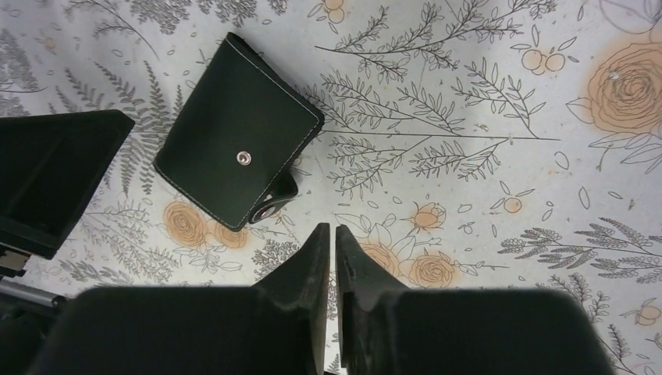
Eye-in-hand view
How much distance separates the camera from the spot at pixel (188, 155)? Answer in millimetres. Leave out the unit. 216
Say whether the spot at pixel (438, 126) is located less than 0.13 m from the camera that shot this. no
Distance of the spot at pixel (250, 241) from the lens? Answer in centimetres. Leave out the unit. 25.1
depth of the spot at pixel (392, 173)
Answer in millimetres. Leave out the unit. 203
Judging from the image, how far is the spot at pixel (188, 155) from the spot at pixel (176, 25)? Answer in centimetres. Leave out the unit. 8.1
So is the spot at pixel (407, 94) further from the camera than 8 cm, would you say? yes
